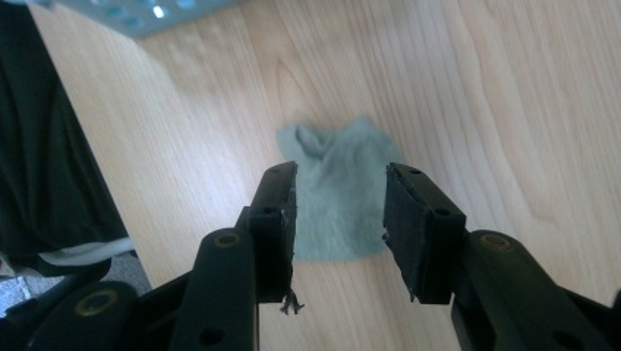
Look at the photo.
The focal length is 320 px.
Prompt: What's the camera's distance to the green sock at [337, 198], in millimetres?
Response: 197 millimetres

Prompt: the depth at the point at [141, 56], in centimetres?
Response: 18.7 centimetres

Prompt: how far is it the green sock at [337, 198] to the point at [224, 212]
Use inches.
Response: 2.8 inches

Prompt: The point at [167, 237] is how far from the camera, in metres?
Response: 0.199 metres

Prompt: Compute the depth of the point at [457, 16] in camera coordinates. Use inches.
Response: 7.4 inches

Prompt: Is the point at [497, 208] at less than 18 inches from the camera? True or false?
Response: true

